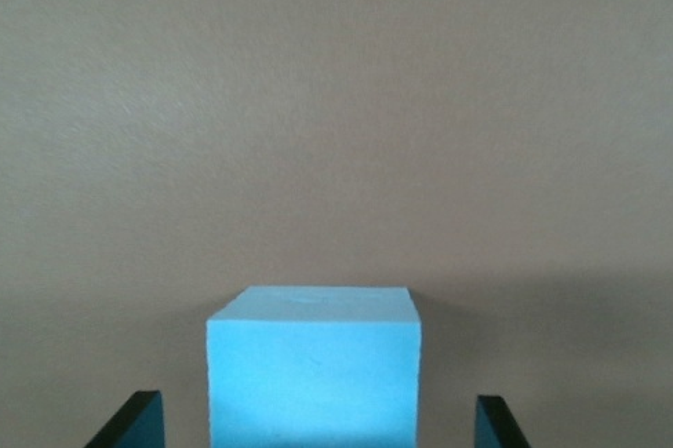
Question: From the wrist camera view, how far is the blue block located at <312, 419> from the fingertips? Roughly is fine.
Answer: 0.02 meters.

